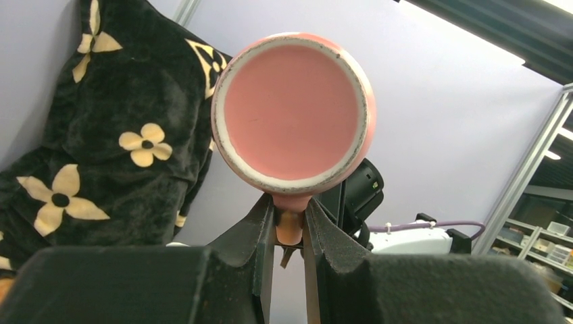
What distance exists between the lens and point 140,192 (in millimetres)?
624

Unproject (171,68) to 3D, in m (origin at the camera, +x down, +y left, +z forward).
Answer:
(-0.205, 0.255, 0.617)

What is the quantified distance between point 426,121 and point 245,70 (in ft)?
2.646

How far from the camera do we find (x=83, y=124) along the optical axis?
0.581m

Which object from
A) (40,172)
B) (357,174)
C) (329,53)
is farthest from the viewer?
(40,172)

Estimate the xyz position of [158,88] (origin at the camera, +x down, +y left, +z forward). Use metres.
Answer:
(-0.160, 0.279, 0.608)

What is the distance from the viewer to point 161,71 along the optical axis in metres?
0.606

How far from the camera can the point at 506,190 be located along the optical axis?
2.636ft

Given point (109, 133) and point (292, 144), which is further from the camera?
point (109, 133)

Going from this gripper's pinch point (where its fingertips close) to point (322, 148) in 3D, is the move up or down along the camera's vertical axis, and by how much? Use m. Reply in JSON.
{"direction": "up", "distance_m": 0.024}

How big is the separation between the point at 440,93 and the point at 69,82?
0.888 meters

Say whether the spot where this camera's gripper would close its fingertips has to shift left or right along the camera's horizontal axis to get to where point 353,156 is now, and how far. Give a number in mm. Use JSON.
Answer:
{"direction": "right", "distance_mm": 23}

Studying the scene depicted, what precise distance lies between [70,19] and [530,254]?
470.8cm

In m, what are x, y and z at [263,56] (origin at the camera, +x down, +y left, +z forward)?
(-0.039, 0.010, 0.105)

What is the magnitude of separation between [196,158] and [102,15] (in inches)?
13.98

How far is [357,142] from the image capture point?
106mm

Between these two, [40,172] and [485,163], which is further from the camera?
[485,163]

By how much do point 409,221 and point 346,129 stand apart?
0.803 metres

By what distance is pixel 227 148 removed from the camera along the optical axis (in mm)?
111

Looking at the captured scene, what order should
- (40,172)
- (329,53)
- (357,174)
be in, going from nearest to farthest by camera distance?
(329,53)
(357,174)
(40,172)

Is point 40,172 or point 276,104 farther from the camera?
point 40,172

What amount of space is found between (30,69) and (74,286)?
71.2 centimetres

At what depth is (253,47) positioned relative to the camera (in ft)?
0.343

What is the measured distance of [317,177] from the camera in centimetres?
10.9

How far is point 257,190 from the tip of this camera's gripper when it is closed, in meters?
0.690

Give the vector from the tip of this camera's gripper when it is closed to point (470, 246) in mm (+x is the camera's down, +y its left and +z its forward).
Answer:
(112, -287, 312)

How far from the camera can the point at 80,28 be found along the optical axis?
0.583 m
